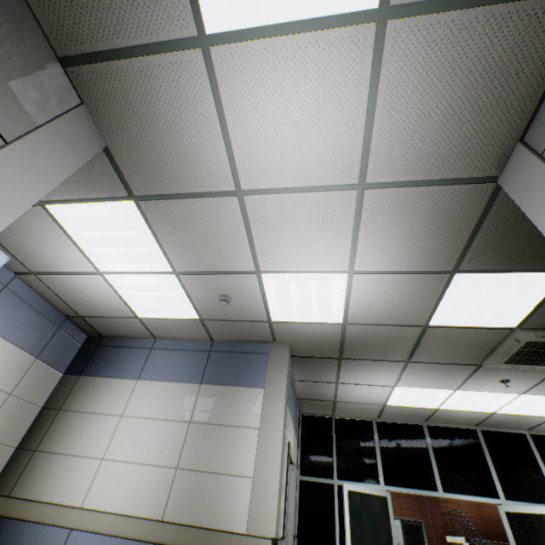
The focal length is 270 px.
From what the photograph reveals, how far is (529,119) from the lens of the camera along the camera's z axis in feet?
5.62

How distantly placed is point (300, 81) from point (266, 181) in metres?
0.73

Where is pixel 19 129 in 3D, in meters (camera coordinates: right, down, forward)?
(-1.43, -0.81, 1.54)

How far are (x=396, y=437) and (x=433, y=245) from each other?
17.6 ft

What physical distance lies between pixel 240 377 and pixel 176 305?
1.37 meters

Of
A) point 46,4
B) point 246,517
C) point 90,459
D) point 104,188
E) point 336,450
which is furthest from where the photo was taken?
point 336,450

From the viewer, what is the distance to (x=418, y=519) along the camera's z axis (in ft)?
47.1

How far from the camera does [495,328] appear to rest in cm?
334

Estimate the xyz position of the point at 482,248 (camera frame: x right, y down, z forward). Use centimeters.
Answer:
(190, -22, 247)

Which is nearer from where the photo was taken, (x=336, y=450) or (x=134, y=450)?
(x=134, y=450)

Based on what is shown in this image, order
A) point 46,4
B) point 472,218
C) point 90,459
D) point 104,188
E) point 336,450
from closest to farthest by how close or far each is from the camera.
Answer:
1. point 46,4
2. point 472,218
3. point 104,188
4. point 90,459
5. point 336,450

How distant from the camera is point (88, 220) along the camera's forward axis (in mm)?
2760

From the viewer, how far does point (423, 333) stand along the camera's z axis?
11.8 feet

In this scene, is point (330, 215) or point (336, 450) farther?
point (336, 450)

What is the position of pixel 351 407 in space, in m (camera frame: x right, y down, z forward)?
(1.72, 2.94, 5.94)

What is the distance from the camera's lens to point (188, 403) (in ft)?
12.3

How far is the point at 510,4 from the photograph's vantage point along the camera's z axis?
53.8 inches

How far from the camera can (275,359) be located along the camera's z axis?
13.1ft

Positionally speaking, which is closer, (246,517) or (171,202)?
(171,202)

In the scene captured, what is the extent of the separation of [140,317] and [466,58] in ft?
14.4

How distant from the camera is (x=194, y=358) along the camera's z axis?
13.8 feet

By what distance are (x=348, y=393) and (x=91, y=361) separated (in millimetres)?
4629

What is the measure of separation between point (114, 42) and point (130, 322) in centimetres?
358
